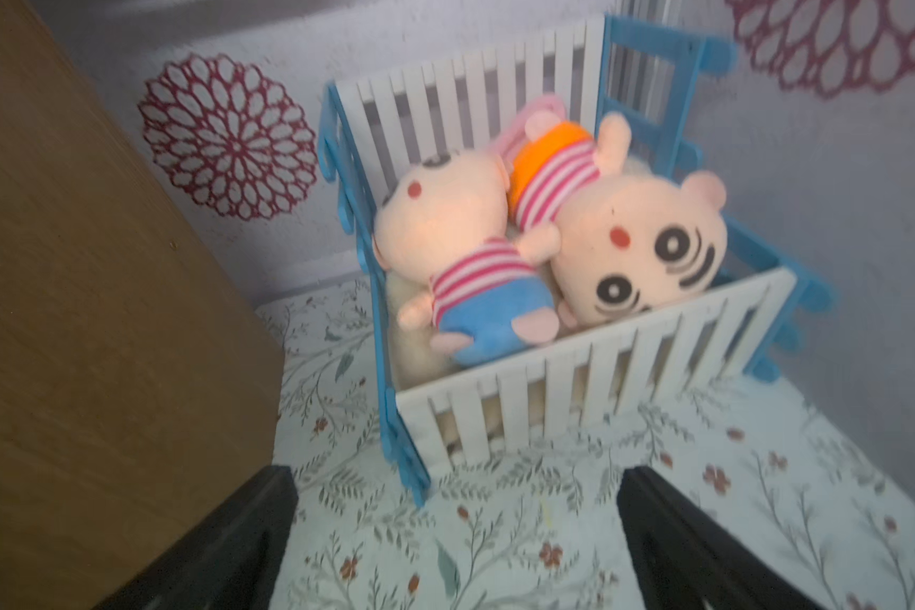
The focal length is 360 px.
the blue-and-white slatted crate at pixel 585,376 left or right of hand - right
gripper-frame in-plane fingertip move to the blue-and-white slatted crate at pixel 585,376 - 3.6 inches right, 3.0 inches down
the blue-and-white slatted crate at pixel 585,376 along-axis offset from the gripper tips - 5.5 inches
